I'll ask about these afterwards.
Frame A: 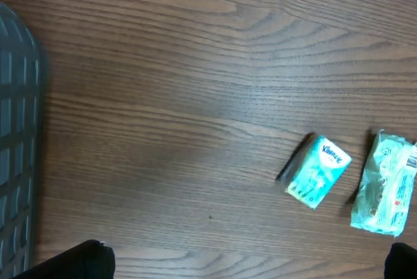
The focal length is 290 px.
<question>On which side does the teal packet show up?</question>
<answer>right</answer>
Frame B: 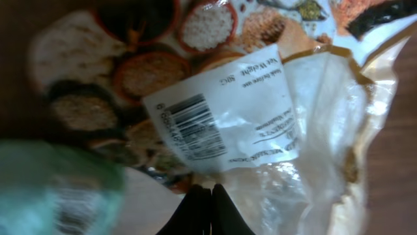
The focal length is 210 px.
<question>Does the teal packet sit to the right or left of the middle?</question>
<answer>left</answer>
